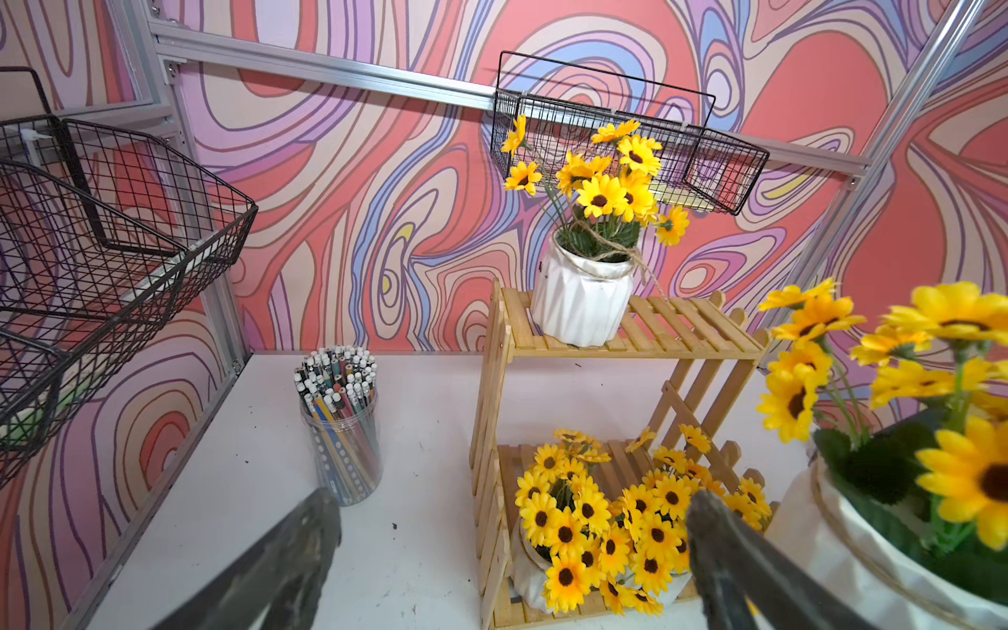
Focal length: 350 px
Depth reading at the white ribbed sunflower pot @ (583, 292), in inches? Number only.
12.1
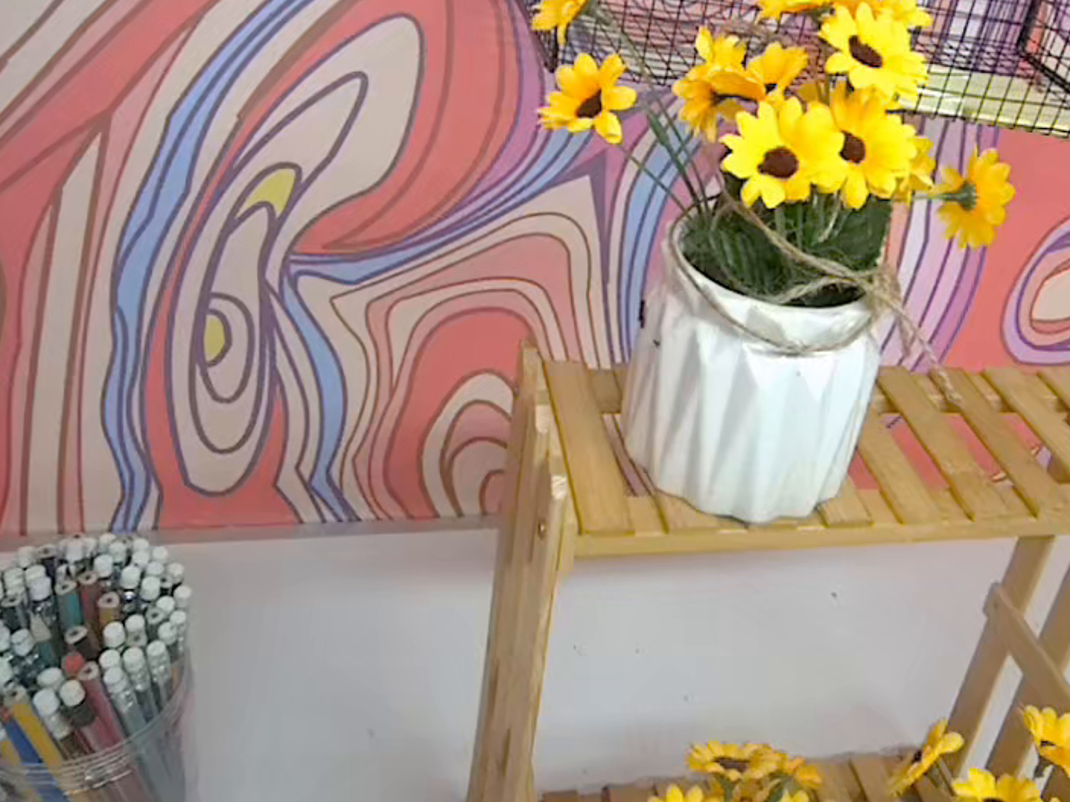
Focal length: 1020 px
Depth reading at the white ribbed sunflower pot @ (737, 413), in inches? Number only.
13.7
